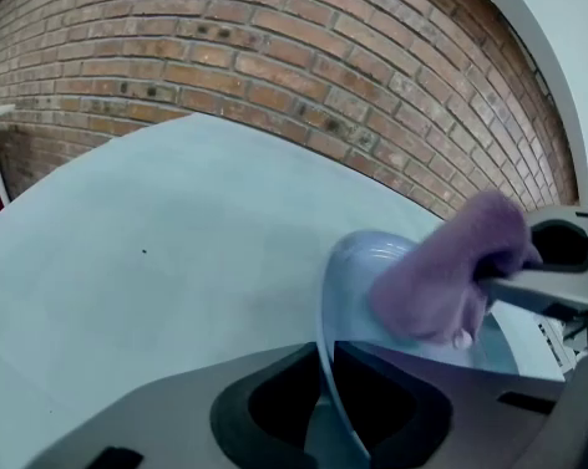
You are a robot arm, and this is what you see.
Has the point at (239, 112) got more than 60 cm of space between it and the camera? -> no
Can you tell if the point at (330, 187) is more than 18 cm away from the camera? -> yes
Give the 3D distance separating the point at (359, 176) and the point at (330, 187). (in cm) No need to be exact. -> Around 19 cm.
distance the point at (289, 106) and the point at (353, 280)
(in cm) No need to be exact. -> Around 46 cm, point to point.
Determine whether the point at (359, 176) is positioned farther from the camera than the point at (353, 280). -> yes
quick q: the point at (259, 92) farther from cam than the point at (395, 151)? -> no
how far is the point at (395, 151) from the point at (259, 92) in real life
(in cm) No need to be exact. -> I'd say 39 cm.
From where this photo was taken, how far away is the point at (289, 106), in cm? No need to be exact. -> 42 cm from the camera.
